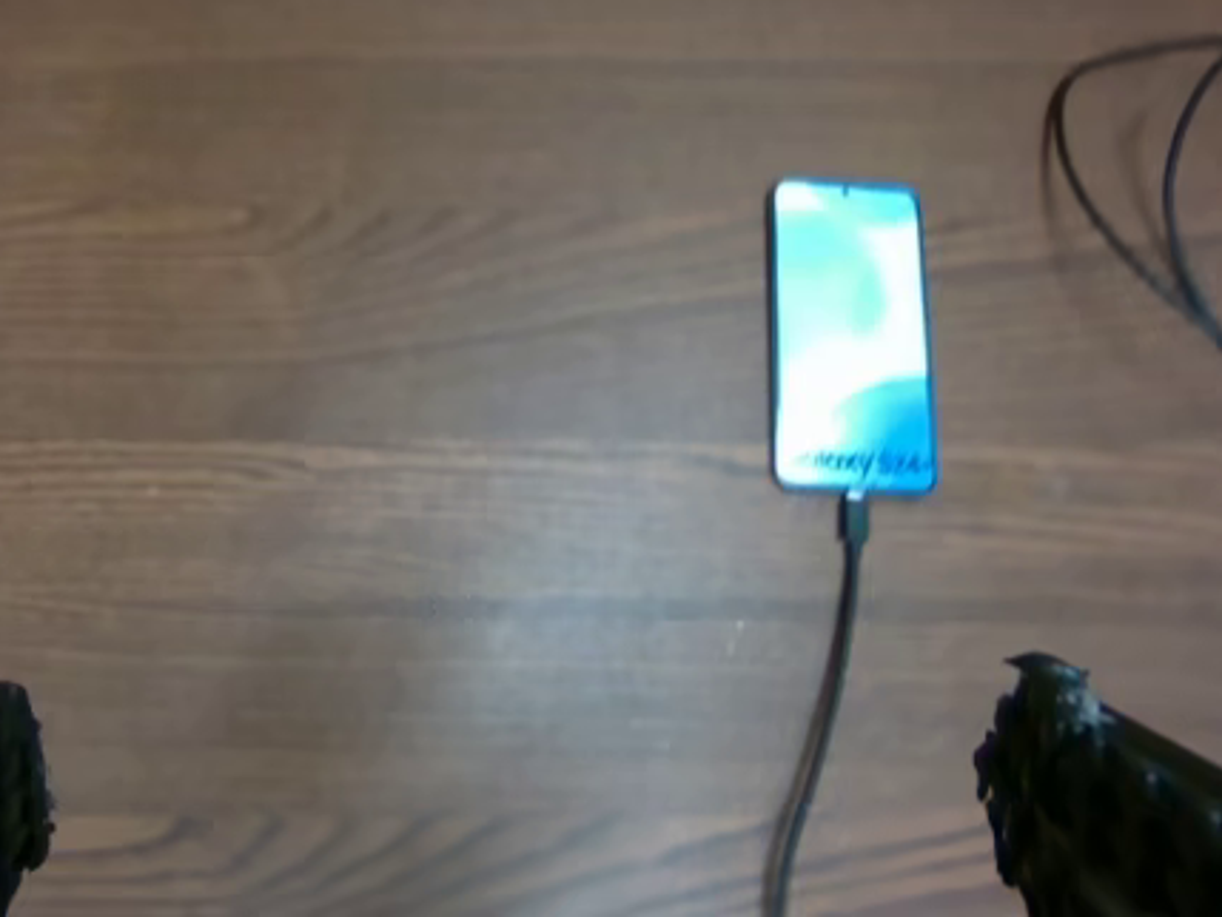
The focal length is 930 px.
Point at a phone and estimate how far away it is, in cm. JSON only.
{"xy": [850, 314], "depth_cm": 44.9}
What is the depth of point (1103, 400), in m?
0.45
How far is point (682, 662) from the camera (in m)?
0.41
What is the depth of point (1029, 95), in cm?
49.5
